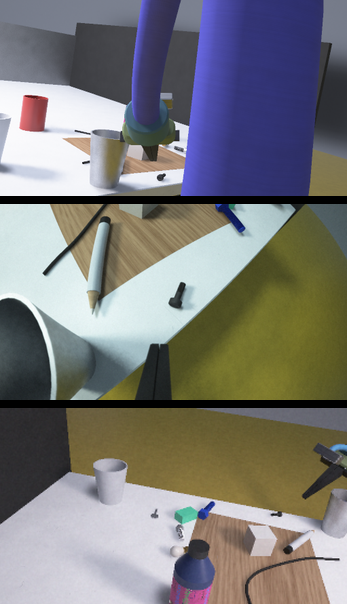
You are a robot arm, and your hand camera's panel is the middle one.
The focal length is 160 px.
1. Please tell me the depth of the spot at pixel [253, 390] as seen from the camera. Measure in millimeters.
772 millimeters
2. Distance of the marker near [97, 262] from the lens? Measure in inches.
6.6 inches
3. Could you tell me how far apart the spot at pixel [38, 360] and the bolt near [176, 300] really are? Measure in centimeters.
16.7 centimeters
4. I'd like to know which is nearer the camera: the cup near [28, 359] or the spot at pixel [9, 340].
the spot at pixel [9, 340]
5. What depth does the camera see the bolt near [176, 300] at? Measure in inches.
6.8 inches
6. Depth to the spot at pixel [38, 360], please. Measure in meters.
0.108 meters
